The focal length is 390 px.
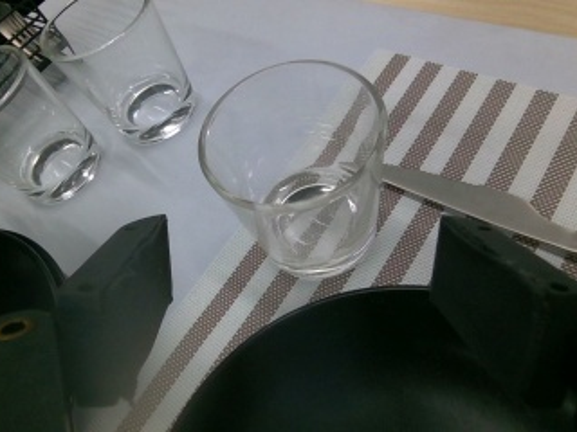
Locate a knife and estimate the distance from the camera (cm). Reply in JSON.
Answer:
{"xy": [509, 211], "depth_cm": 20.1}

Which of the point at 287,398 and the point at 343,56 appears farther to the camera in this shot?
the point at 343,56

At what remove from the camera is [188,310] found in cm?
21.4

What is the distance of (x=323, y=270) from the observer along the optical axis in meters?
0.195

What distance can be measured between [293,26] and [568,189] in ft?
0.744

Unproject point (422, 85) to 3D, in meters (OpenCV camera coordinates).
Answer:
(0.086, -0.084, 0.256)

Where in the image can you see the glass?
(296, 170)

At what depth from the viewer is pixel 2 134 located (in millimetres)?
217

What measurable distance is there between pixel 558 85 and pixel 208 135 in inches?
8.24

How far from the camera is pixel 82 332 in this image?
65 millimetres

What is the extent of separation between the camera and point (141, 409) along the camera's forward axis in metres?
0.192

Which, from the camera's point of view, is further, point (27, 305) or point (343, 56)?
point (343, 56)

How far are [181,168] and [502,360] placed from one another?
22.8 cm

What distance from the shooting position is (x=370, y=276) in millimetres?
203

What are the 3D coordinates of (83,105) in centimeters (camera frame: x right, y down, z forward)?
(-17.5, -9.5, 32.4)

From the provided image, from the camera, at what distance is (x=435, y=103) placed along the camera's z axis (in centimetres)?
24.7

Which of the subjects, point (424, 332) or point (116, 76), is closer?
point (424, 332)

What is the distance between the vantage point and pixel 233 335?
0.202 meters

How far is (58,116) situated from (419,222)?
23.3 cm
